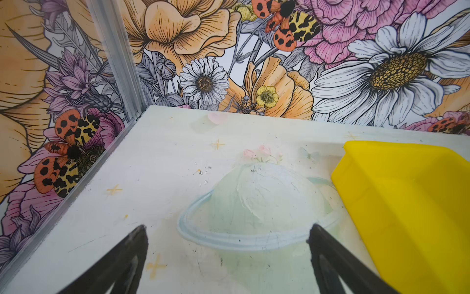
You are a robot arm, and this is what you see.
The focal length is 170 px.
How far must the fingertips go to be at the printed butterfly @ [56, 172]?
348 mm
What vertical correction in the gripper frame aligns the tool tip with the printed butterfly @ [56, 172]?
80 mm down
